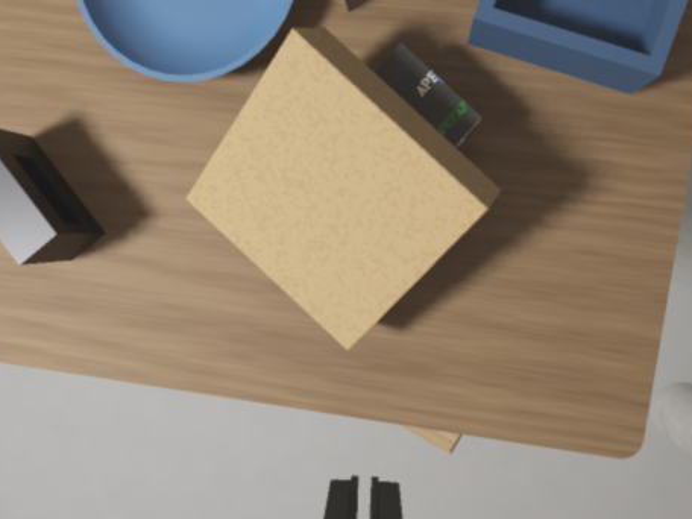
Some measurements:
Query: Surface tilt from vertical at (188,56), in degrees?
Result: 54
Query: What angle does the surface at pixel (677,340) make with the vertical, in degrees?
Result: 90
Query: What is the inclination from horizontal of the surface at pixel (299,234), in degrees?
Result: 23
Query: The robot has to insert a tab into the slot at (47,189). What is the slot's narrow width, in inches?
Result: 0.6
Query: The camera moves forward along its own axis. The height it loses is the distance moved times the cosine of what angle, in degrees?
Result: 8
